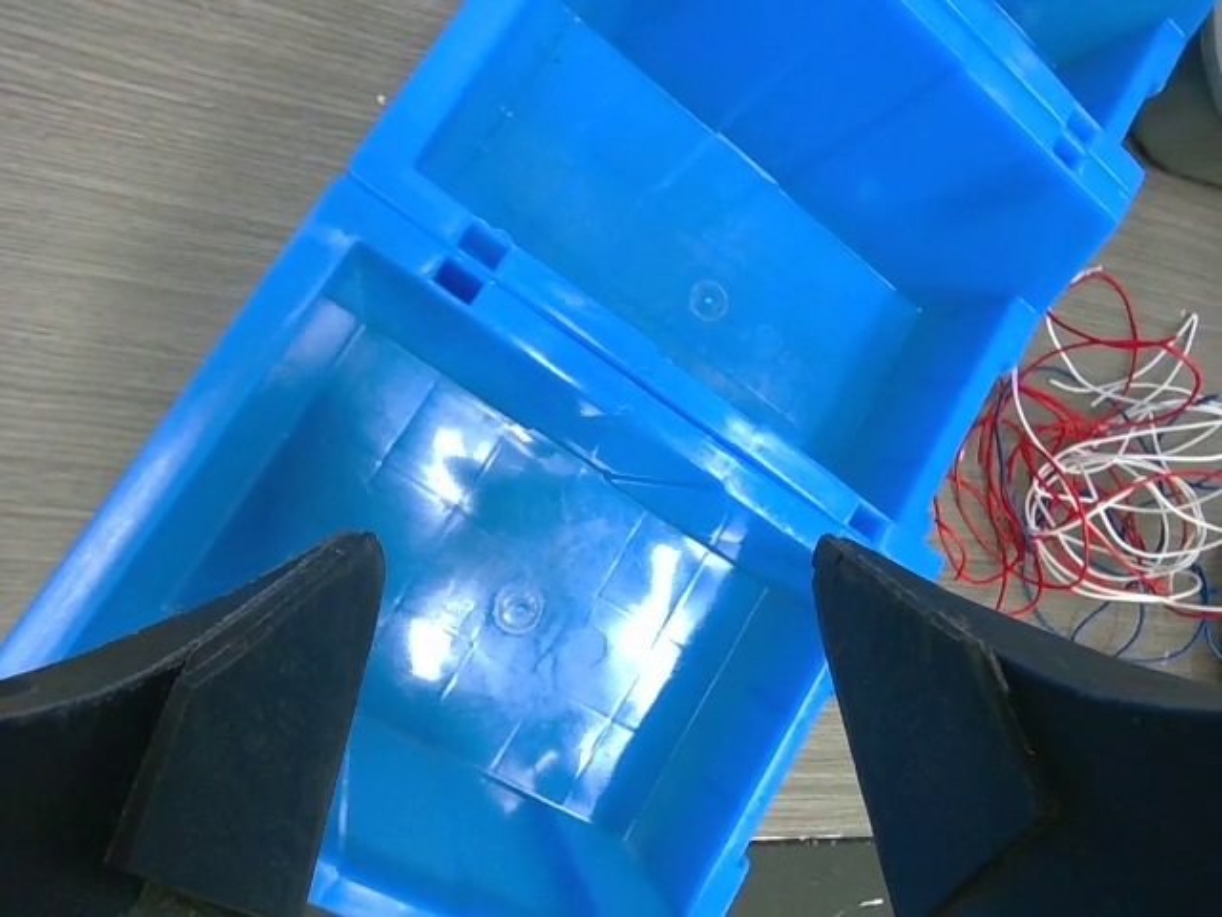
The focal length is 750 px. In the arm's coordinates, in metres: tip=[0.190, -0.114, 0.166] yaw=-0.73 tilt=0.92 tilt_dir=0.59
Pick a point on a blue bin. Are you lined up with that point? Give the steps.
Blue bin: pixel (659, 300)
Spot straight below the gripper: (481, 510)
Offset right in the image ≈ 0.074 m
Offset up in the image ≈ 0.087 m
Image right, in the arm's axes = (cos(yaw), sin(yaw)) = (cos(-0.73), sin(-0.73)) = (0.745, -0.667)
Image up, in the arm's axes = (-sin(yaw), cos(yaw)) = (0.667, 0.745)
Move = offset right × image right + offset up × image up = 0.074 × (0.745, -0.667) + 0.087 × (0.667, 0.745) = (0.113, 0.015) m
Goal = tip + move = (0.190, -0.114) + (0.113, 0.015) = (0.303, -0.099) m
Distance to move = √(0.113² + 0.015²) = 0.114 m
Lined up (within 0.02 m)? 0.114 ≥ 0.02, so no
